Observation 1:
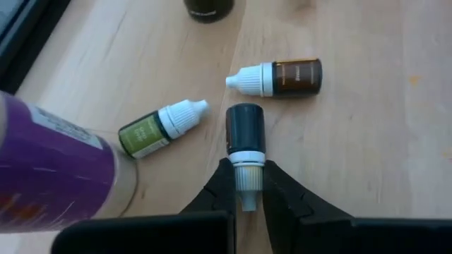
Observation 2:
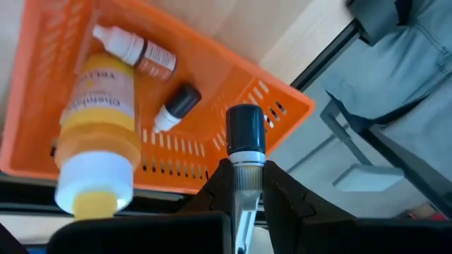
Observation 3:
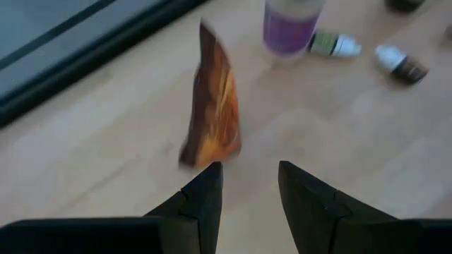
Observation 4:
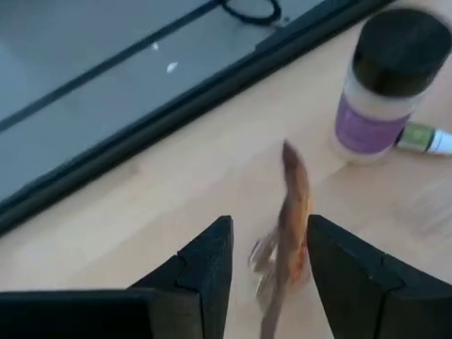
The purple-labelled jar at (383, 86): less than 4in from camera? No
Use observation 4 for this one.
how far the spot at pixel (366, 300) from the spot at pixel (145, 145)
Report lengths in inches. 9.6in
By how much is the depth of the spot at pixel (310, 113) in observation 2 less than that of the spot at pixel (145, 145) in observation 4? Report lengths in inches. 5.0in
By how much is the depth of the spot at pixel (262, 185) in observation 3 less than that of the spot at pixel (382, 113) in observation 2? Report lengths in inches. 17.0in
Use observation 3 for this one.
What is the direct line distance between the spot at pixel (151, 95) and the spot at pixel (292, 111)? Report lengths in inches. 5.8in
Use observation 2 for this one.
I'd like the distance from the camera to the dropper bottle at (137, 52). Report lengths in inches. 5.3in
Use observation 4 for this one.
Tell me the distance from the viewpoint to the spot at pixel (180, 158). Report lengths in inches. 10.7in
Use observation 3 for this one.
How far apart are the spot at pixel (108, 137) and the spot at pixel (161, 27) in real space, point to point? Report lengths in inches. 5.3in
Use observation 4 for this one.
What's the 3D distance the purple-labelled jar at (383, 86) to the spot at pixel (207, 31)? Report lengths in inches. 57.8in
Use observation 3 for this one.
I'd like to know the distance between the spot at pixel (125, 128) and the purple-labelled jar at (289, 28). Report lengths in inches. 7.2in
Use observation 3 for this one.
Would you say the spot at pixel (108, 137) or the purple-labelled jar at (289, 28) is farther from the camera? The spot at pixel (108, 137)
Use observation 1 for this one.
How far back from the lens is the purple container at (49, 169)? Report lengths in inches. 2.9in
